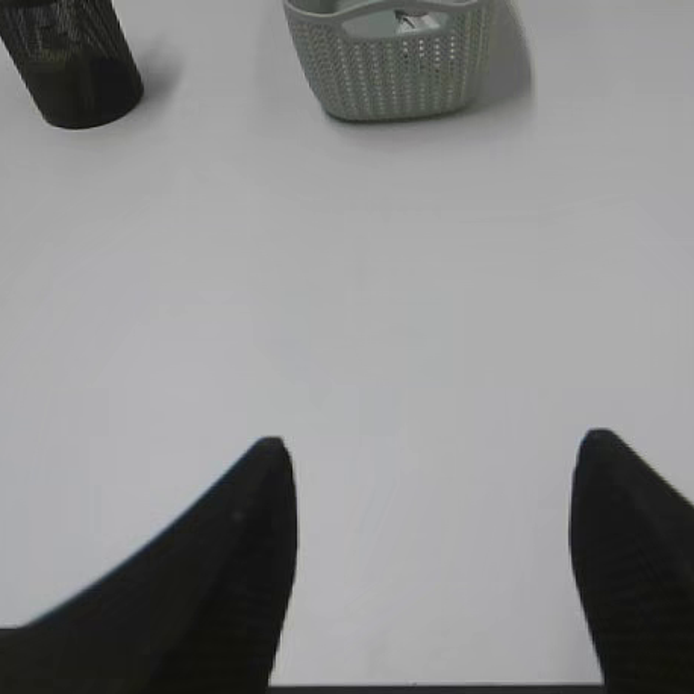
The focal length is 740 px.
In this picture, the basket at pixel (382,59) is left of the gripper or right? left
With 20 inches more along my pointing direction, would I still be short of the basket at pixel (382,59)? no
